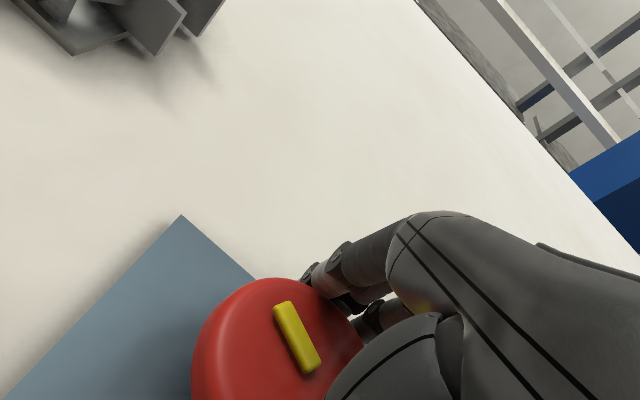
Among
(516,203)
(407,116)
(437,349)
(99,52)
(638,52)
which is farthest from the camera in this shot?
(638,52)

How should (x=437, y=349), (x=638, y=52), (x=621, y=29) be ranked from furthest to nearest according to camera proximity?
1. (x=638, y=52)
2. (x=621, y=29)
3. (x=437, y=349)

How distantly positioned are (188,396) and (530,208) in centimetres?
52.4

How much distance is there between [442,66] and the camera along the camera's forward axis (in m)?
0.673

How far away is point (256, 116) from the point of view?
10.69 inches

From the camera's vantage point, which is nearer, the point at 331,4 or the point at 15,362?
the point at 15,362

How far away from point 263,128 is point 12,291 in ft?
0.530

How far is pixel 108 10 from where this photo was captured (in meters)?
0.224

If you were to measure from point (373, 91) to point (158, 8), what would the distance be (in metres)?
0.244

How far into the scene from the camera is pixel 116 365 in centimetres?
13.5

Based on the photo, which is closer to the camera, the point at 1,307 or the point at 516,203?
the point at 1,307

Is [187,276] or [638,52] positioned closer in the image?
[187,276]

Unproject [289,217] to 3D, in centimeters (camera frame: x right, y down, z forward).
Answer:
(-1.6, 0.9, 24.0)

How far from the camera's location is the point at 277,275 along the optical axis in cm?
21.1

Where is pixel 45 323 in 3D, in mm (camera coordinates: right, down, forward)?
(-81, 36, 136)

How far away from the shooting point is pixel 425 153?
16.84 inches

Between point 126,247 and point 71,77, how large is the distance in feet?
0.266

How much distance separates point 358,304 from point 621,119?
4.824 meters

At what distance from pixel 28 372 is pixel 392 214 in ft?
0.781

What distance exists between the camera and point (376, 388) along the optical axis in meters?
0.074

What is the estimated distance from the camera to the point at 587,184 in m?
1.608

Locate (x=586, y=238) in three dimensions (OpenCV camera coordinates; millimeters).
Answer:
(399, 58, 690)

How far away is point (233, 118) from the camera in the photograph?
10.04 inches
